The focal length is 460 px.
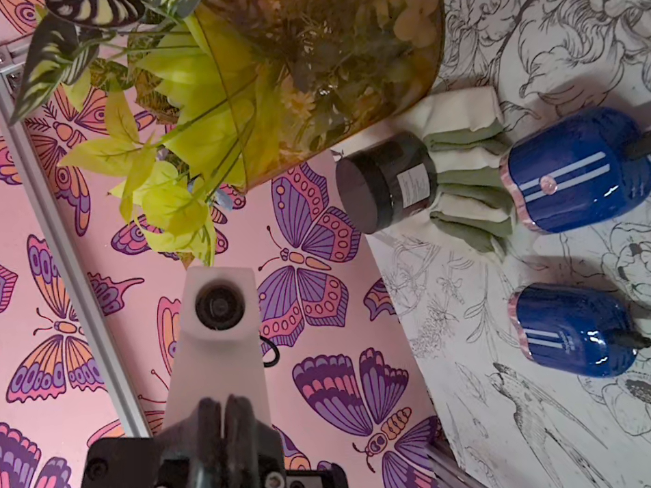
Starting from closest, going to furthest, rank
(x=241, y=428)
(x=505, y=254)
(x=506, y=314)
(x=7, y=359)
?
(x=241, y=428)
(x=505, y=254)
(x=506, y=314)
(x=7, y=359)

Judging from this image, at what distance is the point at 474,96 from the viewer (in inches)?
13.77

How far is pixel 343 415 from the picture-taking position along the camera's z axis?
2.336 ft

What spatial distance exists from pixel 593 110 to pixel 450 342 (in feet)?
1.033

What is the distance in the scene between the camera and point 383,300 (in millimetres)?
739

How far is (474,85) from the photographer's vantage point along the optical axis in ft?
1.179

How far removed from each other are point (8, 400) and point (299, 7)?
0.621 metres

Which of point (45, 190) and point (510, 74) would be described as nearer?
point (510, 74)

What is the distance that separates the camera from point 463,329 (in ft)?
1.648

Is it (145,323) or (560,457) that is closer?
(560,457)

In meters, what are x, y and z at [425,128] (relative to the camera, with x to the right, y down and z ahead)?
(0.075, -0.086, 0.410)

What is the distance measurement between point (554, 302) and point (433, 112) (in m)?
0.157

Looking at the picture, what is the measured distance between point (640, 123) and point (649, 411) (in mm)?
173

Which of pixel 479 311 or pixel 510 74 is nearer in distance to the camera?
pixel 510 74

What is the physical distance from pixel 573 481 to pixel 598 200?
0.274m

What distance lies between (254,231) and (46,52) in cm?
47.8

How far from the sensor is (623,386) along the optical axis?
34.6 cm

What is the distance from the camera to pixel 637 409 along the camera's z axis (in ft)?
1.123

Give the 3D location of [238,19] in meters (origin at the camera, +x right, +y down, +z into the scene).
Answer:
(-0.061, -0.140, 0.314)

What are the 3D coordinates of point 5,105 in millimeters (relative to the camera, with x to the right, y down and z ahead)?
(-446, -183, 574)

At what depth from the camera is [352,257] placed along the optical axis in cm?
72.7

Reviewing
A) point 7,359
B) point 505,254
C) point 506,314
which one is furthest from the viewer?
point 7,359

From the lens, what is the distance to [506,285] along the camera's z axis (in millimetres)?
415
